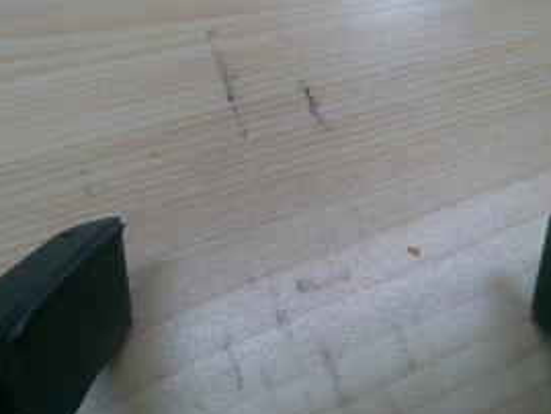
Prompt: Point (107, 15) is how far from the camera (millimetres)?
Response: 144 mm

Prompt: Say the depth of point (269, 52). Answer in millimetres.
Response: 135 mm

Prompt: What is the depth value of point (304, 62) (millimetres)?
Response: 133 mm

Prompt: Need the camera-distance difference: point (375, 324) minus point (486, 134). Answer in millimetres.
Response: -23 mm

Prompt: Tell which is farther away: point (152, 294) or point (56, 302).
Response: point (152, 294)

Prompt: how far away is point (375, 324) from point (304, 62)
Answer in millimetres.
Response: 79 mm

